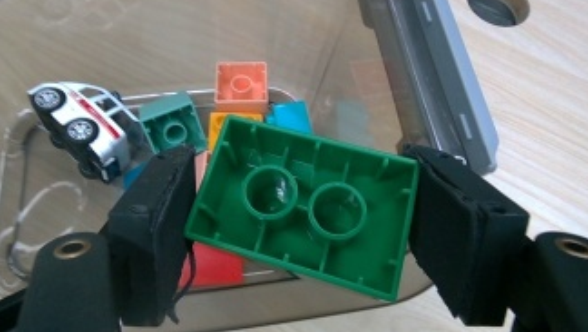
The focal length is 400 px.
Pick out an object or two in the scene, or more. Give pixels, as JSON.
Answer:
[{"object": "green rectangular plastic brick", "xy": [302, 202]}]

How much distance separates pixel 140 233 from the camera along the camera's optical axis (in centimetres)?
6.9

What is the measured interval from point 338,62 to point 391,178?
0.117m

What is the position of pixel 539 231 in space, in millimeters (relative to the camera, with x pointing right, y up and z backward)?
(150, -40, -254)

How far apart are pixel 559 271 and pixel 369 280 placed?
0.033 metres

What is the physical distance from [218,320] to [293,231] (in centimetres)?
15.2

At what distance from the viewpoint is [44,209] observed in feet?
0.741

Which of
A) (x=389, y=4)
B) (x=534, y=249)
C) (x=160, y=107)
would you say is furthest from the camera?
(x=160, y=107)

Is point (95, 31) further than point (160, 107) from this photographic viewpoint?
Yes

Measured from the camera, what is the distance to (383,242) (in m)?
0.088

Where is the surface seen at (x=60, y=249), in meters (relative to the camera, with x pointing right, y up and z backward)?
(-0.040, -0.014, -0.065)

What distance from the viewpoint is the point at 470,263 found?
0.248ft

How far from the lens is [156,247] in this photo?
2.78 inches

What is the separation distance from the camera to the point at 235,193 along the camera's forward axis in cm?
9.4

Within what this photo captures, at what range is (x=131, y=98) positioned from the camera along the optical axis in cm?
25.5

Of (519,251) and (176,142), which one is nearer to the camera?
(519,251)

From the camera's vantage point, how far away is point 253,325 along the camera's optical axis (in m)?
0.219

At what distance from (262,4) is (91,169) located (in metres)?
0.175
